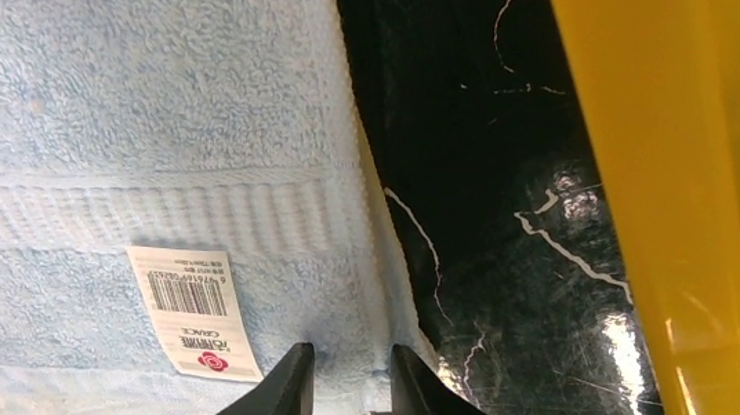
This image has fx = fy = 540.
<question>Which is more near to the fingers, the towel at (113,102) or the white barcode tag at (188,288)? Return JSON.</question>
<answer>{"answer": "white barcode tag"}</answer>
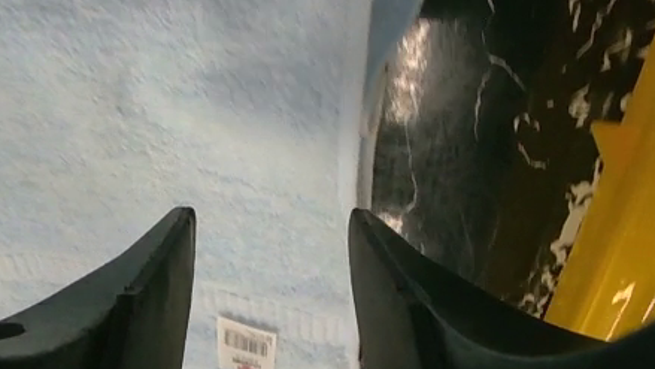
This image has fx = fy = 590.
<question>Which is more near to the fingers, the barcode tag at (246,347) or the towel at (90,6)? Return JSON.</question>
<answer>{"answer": "towel"}</answer>
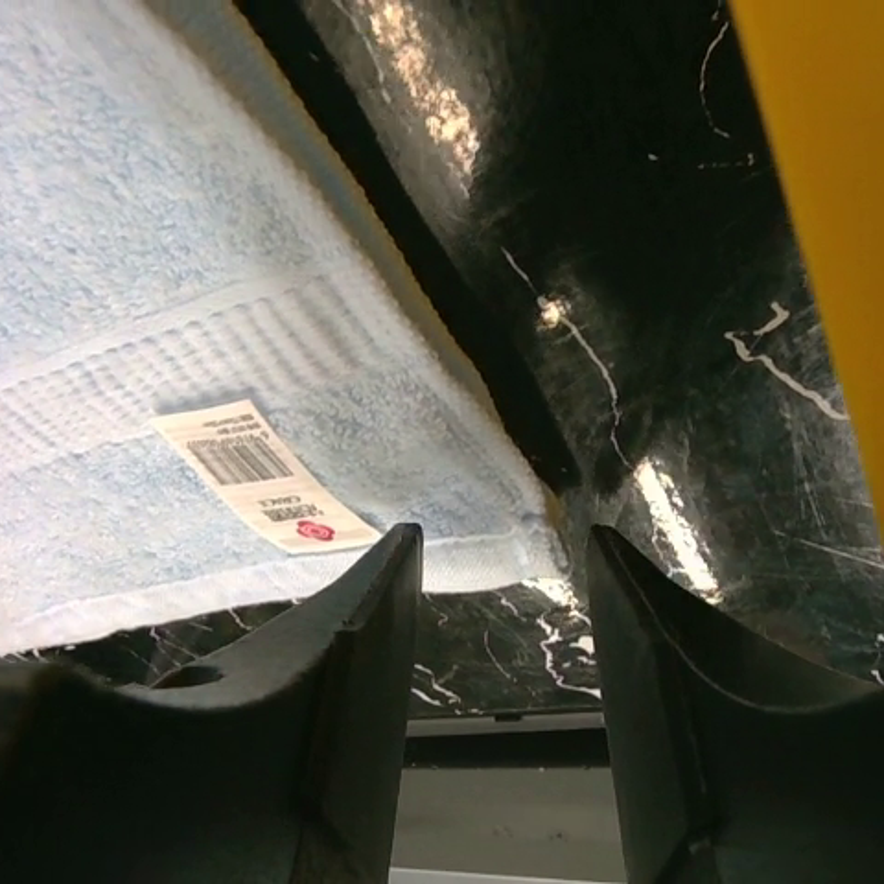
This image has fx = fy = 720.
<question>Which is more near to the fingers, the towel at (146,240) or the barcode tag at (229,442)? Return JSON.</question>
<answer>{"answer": "barcode tag"}</answer>
